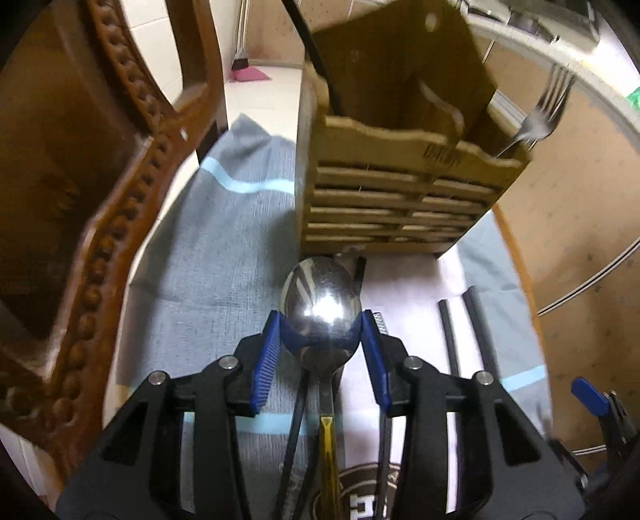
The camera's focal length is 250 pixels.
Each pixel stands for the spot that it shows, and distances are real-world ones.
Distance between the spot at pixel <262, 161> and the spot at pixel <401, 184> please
~7.0 inches.
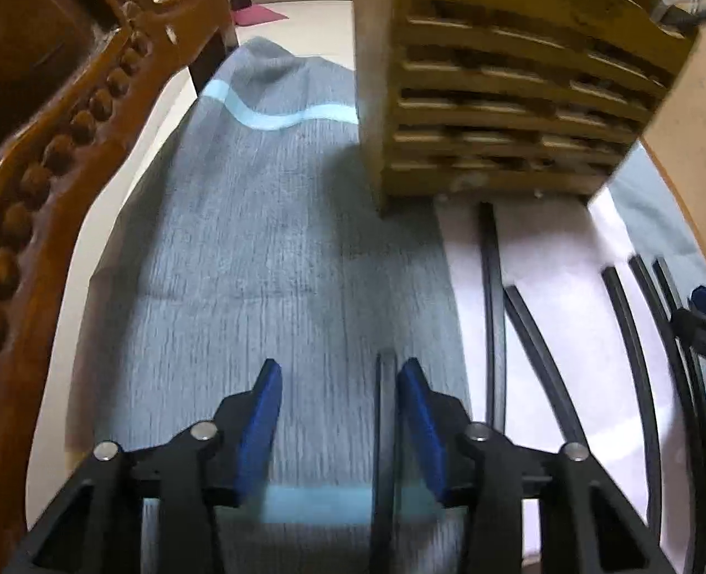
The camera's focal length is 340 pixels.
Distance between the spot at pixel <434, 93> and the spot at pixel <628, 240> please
~6.1 inches.
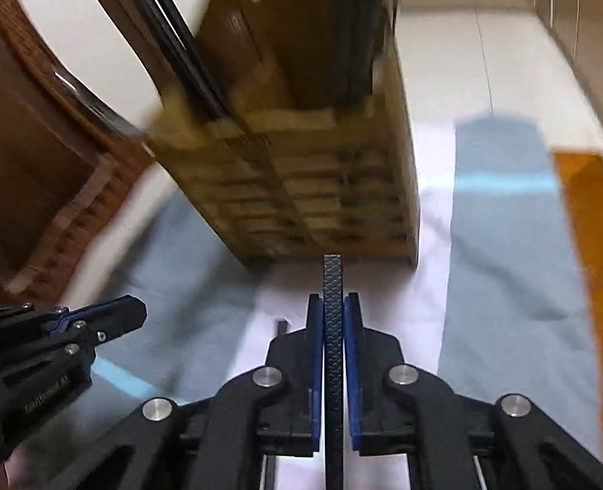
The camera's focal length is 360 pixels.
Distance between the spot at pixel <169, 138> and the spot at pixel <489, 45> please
~63.0 inches.
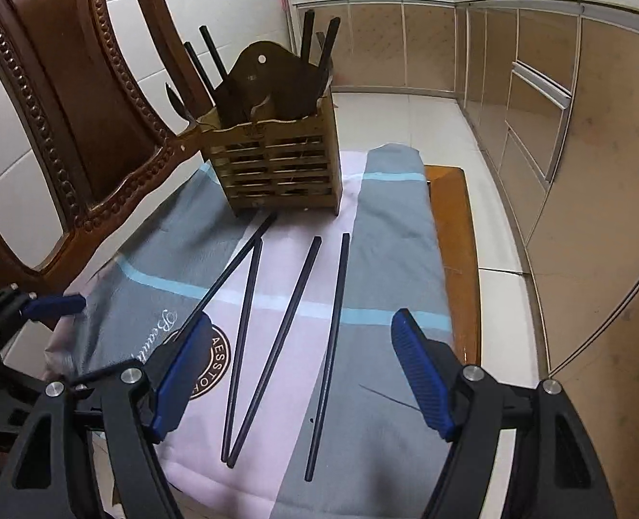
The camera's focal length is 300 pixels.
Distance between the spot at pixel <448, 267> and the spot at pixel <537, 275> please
~23.4 inches.
